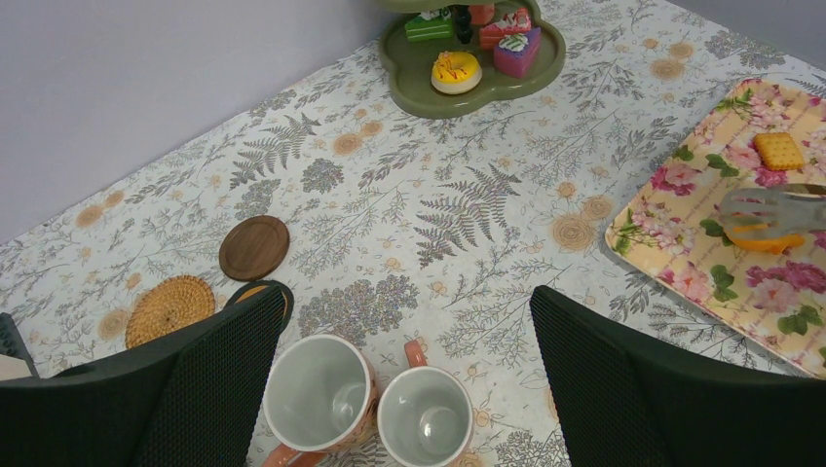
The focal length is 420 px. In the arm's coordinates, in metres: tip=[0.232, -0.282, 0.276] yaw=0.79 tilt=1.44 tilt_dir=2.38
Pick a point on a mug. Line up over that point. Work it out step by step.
Mug: pixel (426, 409)
Where the gripper would land: (457, 405)
Gap right in the picture ≈ -0.029 m
Gap up in the picture ≈ 0.005 m
Picture right, in the arm's axes = (cos(yaw), sin(yaw)) = (cos(0.79), sin(0.79)) = (0.704, 0.710)
Picture up, in the arm's axes = (-sin(yaw), cos(yaw)) = (-0.710, 0.704)
Move = gap right × picture right + gap up × picture up = -0.029 × (0.704, 0.710) + 0.005 × (-0.710, 0.704) = (-0.024, -0.017) m
New position = tip + move = (0.232, -0.282) + (-0.024, -0.017) = (0.208, -0.299) m
Distance to move = √((-0.024)² + (-0.017)²) = 0.029 m
Lined up to begin with (within 0.02 m)? 0.029 ≥ 0.02, so no
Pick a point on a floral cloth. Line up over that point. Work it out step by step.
Floral cloth: pixel (445, 213)
Where the gripper would land: (457, 405)
Gap right in the picture ≈ -0.006 m
Gap up in the picture ≈ 0.219 m
Picture right, in the arm's axes = (cos(yaw), sin(yaw)) = (cos(0.79), sin(0.79)) = (0.704, 0.710)
Picture up, in the arm's axes = (-sin(yaw), cos(yaw)) = (-0.710, 0.704)
Move = gap right × picture right + gap up × picture up = -0.006 × (0.704, 0.710) + 0.219 × (-0.710, 0.704) = (-0.160, 0.150) m
New position = tip + move = (0.232, -0.282) + (-0.160, 0.150) = (0.072, -0.132) m
Distance to move = √((-0.160)² + 0.150²) = 0.219 m
Lined up to begin with (within 0.02 m)? 0.219 ≥ 0.02, so no
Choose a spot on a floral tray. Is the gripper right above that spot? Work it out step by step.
Floral tray: pixel (761, 289)
Where the gripper would land: (457, 405)
Gap right in the picture ≈ 0.275 m
Gap up in the picture ≈ 0.098 m
Picture right, in the arm's axes = (cos(yaw), sin(yaw)) = (cos(0.79), sin(0.79)) = (0.704, 0.710)
Picture up, in the arm's axes = (-sin(yaw), cos(yaw)) = (-0.710, 0.704)
Move = gap right × picture right + gap up × picture up = 0.275 × (0.704, 0.710) + 0.098 × (-0.710, 0.704) = (0.124, 0.264) m
New position = tip + move = (0.232, -0.282) + (0.124, 0.264) = (0.356, -0.018) m
Distance to move = √(0.124² + 0.264²) = 0.292 m
Lined up (within 0.02 m)? 0.292 ≥ 0.02, so no
